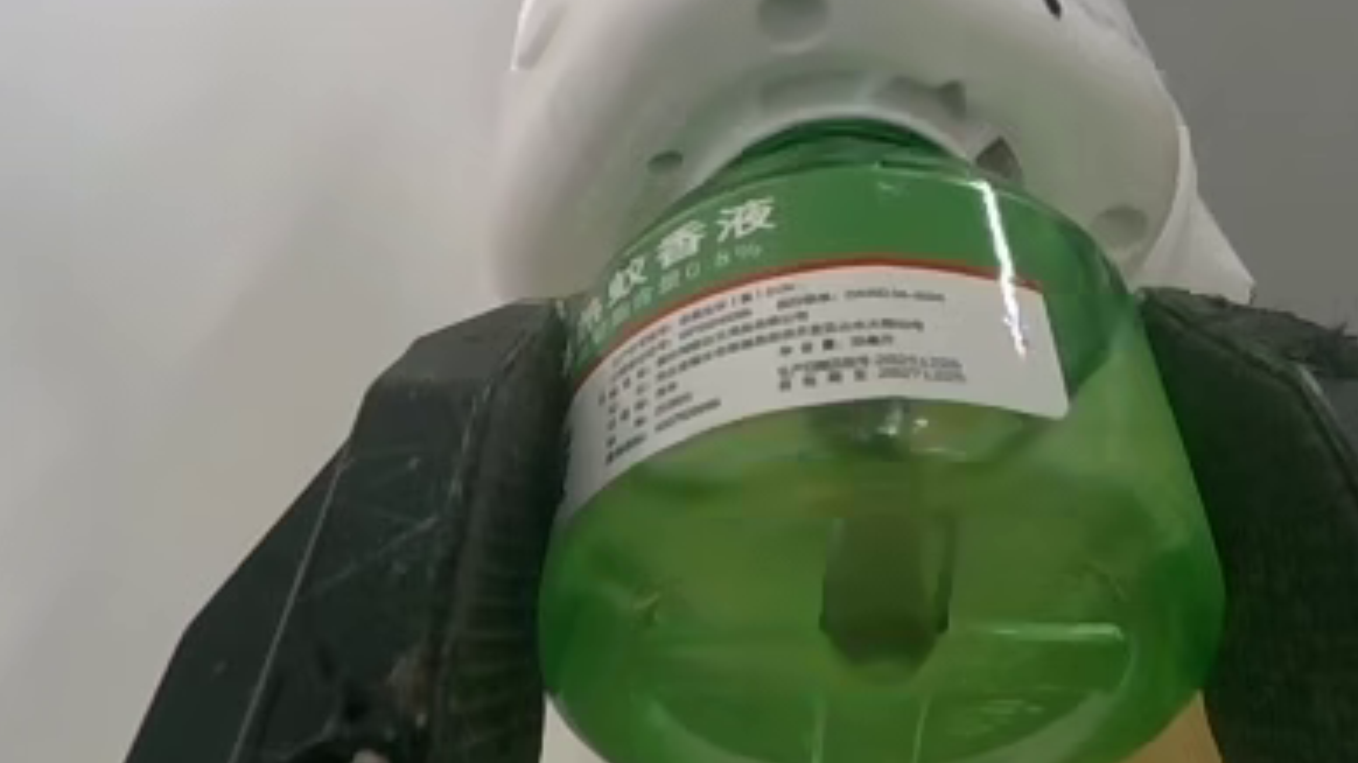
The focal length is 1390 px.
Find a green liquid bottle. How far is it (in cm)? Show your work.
Location: (887, 561)
Edge pixels: (570, 446), (1203, 517)
Span in the image = √((1203 − 570)² + (517 − 446)²) = 637 px
Physical span ≈ 3.6 cm
Distance from the camera = focal length × physical span ÷ span in the image = 1390 × 3.6 ÷ 637 = 7.9 cm
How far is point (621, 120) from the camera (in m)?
0.106
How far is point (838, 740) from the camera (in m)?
0.084
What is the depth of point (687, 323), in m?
0.080
